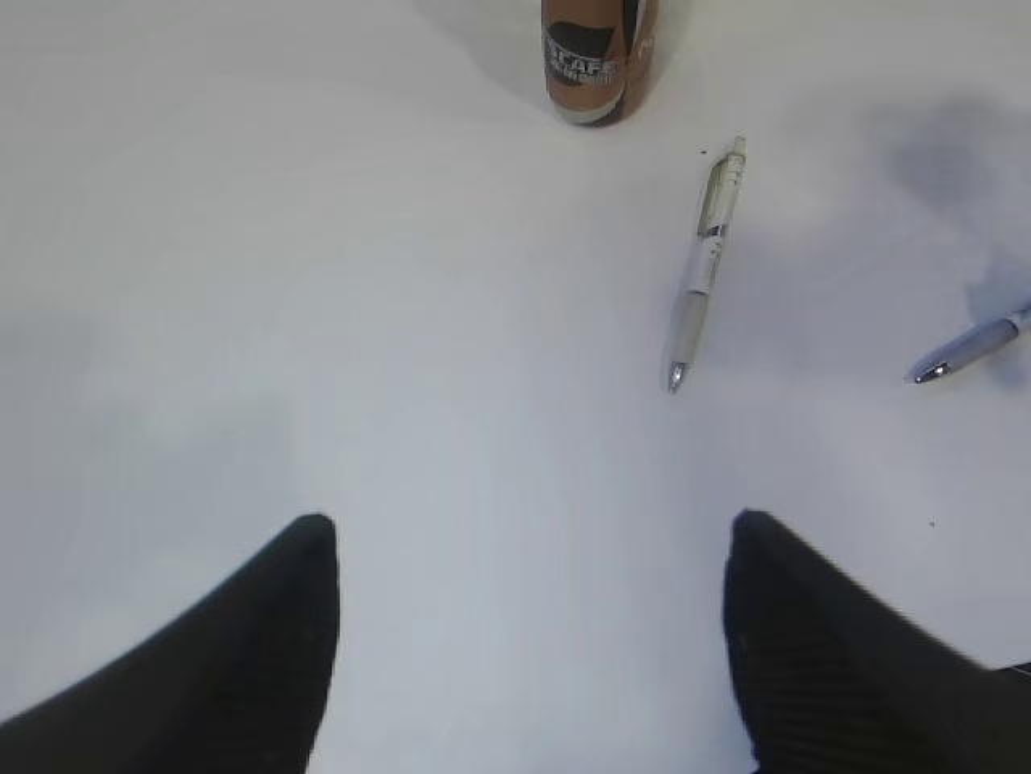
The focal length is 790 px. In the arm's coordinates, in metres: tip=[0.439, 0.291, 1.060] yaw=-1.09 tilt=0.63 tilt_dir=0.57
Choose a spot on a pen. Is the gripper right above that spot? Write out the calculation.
Pen: pixel (708, 266)
Spot straight below the gripper: (558, 569)
Error right in the image ≈ 0.080 m
Error up in the image ≈ 0.152 m
Image right, in the arm's axes = (cos(yaw), sin(yaw)) = (cos(-1.09), sin(-1.09)) = (0.462, -0.887)
Image up, in the arm's axes = (-sin(yaw), cos(yaw)) = (0.887, 0.462)
Move = error right × image right + error up × image up = 0.080 × (0.462, -0.887) + 0.152 × (0.887, 0.462) = (0.172, -0.001) m
Target = tip + move = (0.439, 0.291) + (0.172, -0.001) = (0.611, 0.290) m
Length of the move = √(0.172² + (-0.001)²) = 0.172 m
Lined up (within 0.02 m)? 0.172 ≥ 0.02, so no
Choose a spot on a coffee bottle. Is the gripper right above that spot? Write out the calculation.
Coffee bottle: pixel (596, 66)
Spot straight below the gripper: (558, 569)
Error right in the image ≈ 0.022 m
Error up in the image ≈ 0.239 m
Image right, in the arm's axes = (cos(yaw), sin(yaw)) = (cos(-1.09), sin(-1.09)) = (0.462, -0.887)
Image up, in the arm's axes = (-sin(yaw), cos(yaw)) = (0.887, 0.462)
Move = error right × image right + error up × image up = 0.022 × (0.462, -0.887) + 0.239 × (0.887, 0.462) = (0.222, 0.091) m
Target = tip + move = (0.439, 0.291) + (0.222, 0.091) = (0.661, 0.382) m
Length of the move = √(0.222² + 0.091²) = 0.240 m
Lined up (within 0.02 m)? 0.240 ≥ 0.02, so no
